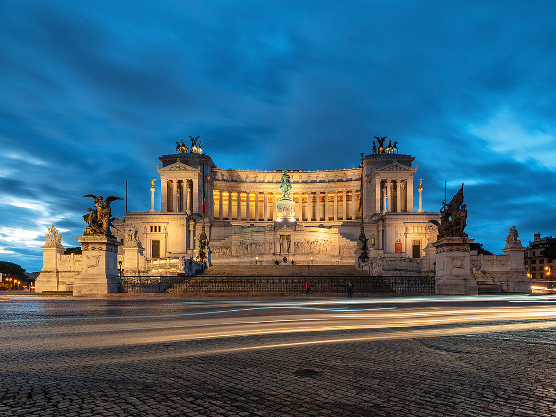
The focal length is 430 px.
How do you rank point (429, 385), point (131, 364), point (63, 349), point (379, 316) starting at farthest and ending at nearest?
point (379, 316) → point (63, 349) → point (131, 364) → point (429, 385)

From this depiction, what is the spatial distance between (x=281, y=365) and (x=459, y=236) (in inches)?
912

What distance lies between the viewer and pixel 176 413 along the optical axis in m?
4.93

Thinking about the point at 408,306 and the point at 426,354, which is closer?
the point at 426,354

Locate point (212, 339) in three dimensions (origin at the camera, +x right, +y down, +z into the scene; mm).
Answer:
(-1554, 3127, 10285)

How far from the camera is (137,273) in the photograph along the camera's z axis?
135 feet

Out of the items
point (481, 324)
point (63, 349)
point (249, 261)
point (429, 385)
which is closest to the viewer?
point (429, 385)

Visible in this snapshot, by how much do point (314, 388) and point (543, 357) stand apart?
16.5 feet

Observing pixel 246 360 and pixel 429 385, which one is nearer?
pixel 429 385

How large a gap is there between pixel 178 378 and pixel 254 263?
56.0 m

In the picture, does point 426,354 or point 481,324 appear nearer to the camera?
point 426,354

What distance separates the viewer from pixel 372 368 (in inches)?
277

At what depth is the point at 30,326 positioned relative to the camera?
13.4 m

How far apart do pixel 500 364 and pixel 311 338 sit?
4370mm

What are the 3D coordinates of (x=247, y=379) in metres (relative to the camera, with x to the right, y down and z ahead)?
(-0.45, 2.55, 6.40)

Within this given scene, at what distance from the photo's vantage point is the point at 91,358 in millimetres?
8050

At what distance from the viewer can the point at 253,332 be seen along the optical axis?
11707 millimetres

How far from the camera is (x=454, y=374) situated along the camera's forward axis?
21.8ft

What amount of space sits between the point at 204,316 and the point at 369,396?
11365mm

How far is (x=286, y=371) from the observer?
6927 millimetres

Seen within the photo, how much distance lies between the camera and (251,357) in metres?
8.09

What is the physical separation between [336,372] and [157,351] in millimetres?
3840

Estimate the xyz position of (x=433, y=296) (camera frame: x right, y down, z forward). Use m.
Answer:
(9.76, 5.56, 26.81)
